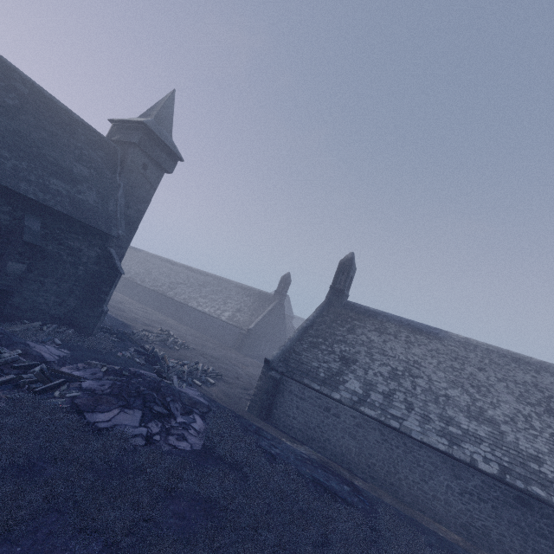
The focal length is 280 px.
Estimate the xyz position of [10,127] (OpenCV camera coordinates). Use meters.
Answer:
(-13.75, -7.72, 14.31)

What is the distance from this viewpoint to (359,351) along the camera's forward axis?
17.8 meters

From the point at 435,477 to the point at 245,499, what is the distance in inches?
367

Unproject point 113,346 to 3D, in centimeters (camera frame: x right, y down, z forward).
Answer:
(-1062, 454, 1803)

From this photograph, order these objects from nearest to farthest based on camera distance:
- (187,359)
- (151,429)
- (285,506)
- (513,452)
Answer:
(285,506)
(151,429)
(513,452)
(187,359)

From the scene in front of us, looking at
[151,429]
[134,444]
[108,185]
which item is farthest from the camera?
[108,185]

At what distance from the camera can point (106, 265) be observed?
18.0m

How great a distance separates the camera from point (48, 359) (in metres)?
12.7

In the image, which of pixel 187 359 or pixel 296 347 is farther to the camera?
pixel 187 359

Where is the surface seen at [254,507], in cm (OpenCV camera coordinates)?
(-68, 686, 824)

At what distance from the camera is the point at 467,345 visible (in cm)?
1828

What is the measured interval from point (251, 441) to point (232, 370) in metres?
13.1

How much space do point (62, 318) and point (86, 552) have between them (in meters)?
15.7

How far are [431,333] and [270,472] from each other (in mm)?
14594

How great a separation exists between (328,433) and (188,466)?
8432 millimetres

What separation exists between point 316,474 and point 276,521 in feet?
16.4

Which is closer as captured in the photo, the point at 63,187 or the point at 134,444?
the point at 134,444

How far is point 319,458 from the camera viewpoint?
13.9 meters

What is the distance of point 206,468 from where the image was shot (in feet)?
31.5

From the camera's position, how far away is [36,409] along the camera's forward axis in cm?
870

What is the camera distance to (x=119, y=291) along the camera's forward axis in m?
48.8

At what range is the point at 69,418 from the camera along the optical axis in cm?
884
